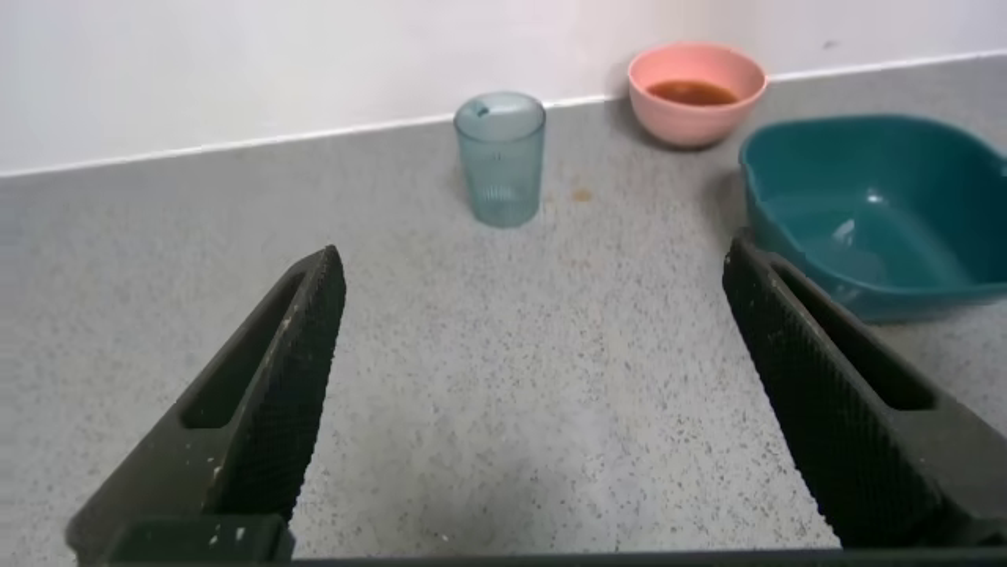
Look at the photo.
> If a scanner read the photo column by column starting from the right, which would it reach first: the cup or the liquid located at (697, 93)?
The liquid.
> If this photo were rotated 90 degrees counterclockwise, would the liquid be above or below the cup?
Above.
